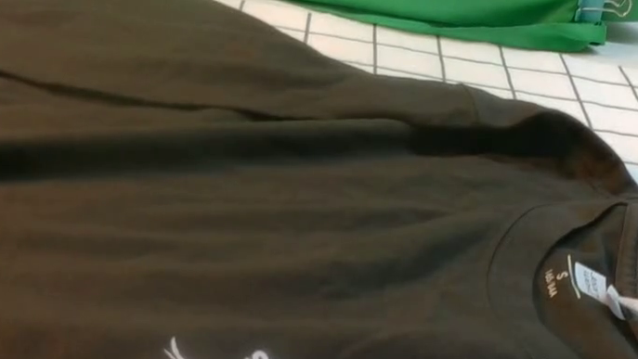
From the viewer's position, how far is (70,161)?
41.7 cm

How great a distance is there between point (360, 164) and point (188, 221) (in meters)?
0.107

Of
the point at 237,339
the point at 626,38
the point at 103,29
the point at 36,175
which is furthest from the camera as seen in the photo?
the point at 626,38

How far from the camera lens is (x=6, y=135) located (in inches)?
16.55

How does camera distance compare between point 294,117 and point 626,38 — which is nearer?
point 294,117

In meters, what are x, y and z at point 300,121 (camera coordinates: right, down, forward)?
(-0.010, -0.030, 0.456)

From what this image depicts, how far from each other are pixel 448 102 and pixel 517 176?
0.060 meters

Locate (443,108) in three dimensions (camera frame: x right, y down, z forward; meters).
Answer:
(0.070, -0.041, 0.475)

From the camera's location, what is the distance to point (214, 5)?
0.556 metres

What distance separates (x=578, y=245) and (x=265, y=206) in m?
0.152

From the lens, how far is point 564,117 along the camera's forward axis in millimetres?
454

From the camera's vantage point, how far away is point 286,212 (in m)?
0.410

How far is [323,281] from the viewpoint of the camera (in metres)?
0.370

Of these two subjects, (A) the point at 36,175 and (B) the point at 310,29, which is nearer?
(A) the point at 36,175

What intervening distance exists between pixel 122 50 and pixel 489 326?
0.271 metres

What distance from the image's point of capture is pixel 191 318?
341 mm

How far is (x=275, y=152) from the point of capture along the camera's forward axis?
0.450 m

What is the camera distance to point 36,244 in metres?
0.367

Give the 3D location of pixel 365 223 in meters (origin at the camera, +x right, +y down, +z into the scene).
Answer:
(0.023, 0.021, 0.413)

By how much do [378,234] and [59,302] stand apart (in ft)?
0.478

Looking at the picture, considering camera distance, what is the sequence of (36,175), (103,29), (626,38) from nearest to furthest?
(36,175)
(103,29)
(626,38)

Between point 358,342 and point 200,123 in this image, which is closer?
point 358,342

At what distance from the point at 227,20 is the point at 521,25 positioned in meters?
0.221
